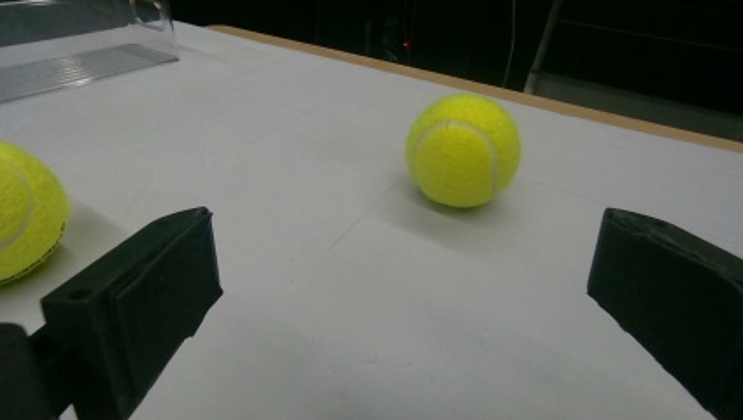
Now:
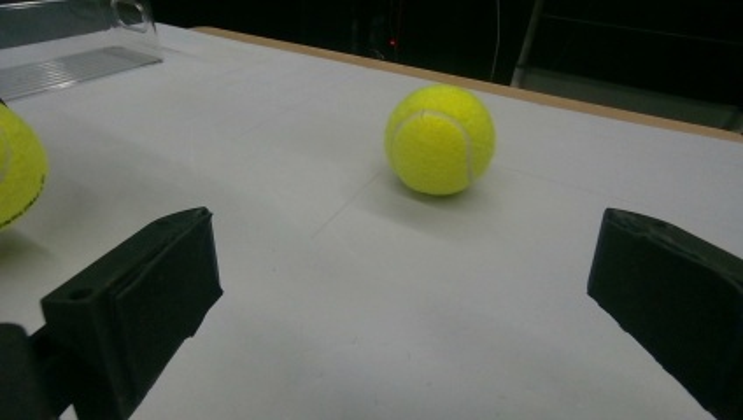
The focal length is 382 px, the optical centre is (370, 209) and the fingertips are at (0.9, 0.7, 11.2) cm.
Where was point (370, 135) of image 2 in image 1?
[388, 142]
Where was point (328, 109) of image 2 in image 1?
[345, 113]
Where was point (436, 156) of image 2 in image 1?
[460, 168]
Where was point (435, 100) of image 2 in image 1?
[461, 110]
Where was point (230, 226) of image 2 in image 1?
[245, 234]
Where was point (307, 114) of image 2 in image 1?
[324, 118]
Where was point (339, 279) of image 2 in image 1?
[356, 291]
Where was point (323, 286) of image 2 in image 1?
[339, 298]
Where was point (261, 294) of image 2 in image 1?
[273, 303]
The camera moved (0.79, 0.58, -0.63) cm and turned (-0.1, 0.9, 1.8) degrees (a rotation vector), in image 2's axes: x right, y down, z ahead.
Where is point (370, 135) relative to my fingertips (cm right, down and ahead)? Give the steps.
Match in image 1: (388, 142)
Lens distortion: small
With the camera's turn undone = (388, 142) rotated by (0.1, -0.9, -1.8) degrees = (380, 141)
Parallax in x = 380 − 370 = 10 px
Pixels from centre = 380 − 370 = 10 px
Depth = (focal length × move right − pixels from centre × move ahead) / parallax = (382 × 0.79 − 10 × (-0.63)) / 10 = (301.78 − (-6.3)) / 10 = 308.08 / 10 = 30.8 cm
Right of the camera = (x − centre x) × depth / focal length = (370 − 370) × 30.8 / 382 = 0.0 cm
Down from the camera = (y − centre y) × depth / focal length = (135 − 209) × 30.8 / 382 = -6.0 cm
Offset = (right, down, depth) − fingertips = (0.0, -6.0, 30.8) − (0.9, 0.7, 11.2) = (-0.9, -6.7, 19.6) cm
Would the fingertips close on that exact spot? no
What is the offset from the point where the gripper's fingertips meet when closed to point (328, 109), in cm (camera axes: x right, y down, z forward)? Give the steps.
Match in image 1: (345, 113)
Lens distortion: small
With the camera's turn undone = (345, 113) rotated by (0.1, -0.9, -1.8) degrees = (336, 113)
Parallax in x = 336 − 328 = 8 px, too small to triangulate
Depth ≈ 34.9 cm
Right of the camera = (x − centre x) × depth / focal length = (328 − 370) × 34.9 / 382 = -3.8 cm
Down from the camera = (y − centre y) × depth / focal length = (109 − 209) × 34.9 / 382 = -9.1 cm
Offset = (right, down, depth) − fingertips = (-3.8, -9.1, 34.9) − (0.9, 0.7, 11.2) = (-4.7, -9.8, 23.7) cm
Would the fingertips close on that exact spot? no
